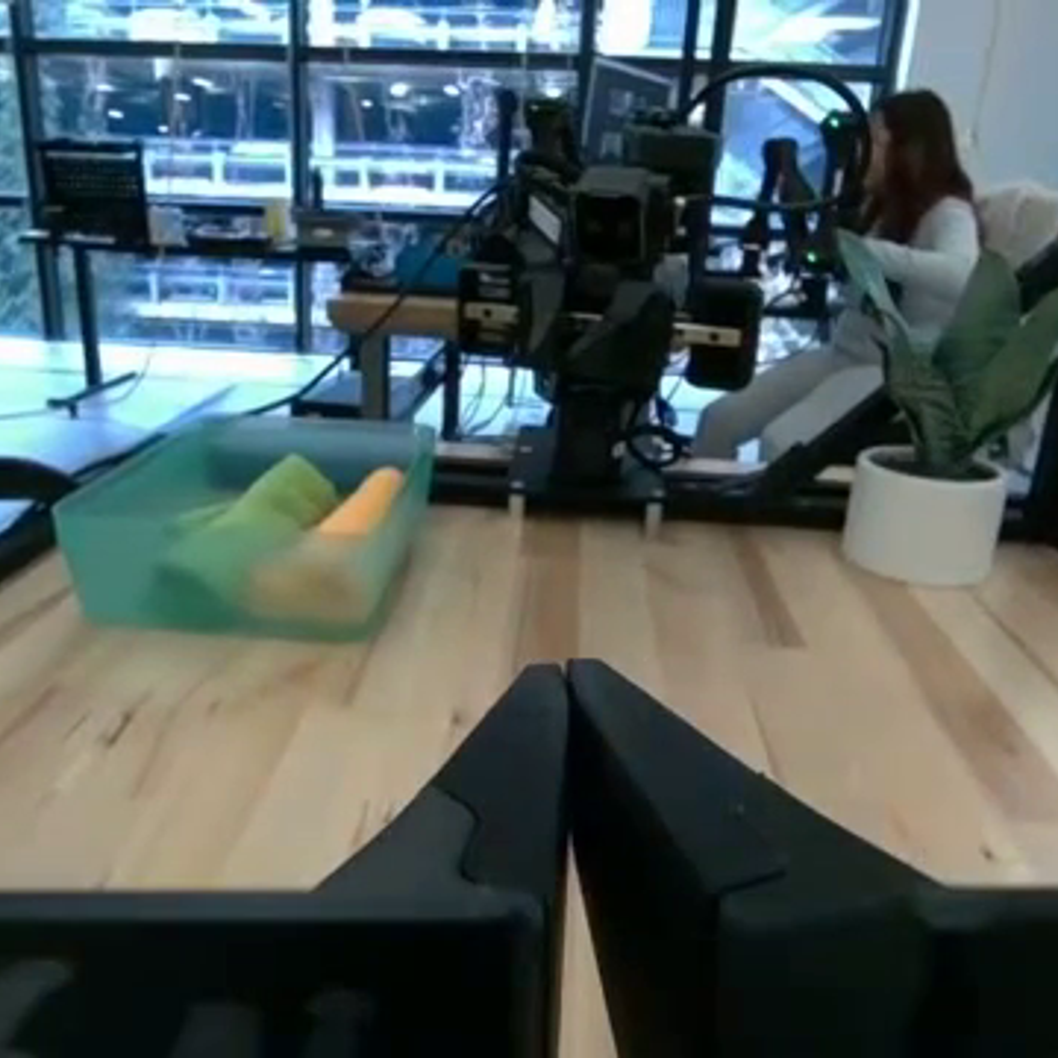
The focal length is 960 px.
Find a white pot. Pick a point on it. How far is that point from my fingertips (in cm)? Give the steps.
Where the fingertips would meet: pixel (558, 705), depth: about 11.0 cm
White pot: pixel (921, 518), depth: about 63.4 cm
Ahead = object depth - fingertip depth = 63.4 - 11.0 = 52.4 cm
Right of the fingertips: about 29.2 cm
Down from the fingertips: about -3.3 cm
Total distance = sqrt(ahead^2 + right^2 + down^2) = sqrt(52.4^2 + 29.2^2 + (-3.3)^2) = 60.1 cm
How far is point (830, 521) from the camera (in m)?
0.729
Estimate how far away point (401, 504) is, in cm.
59.8
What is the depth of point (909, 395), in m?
0.655
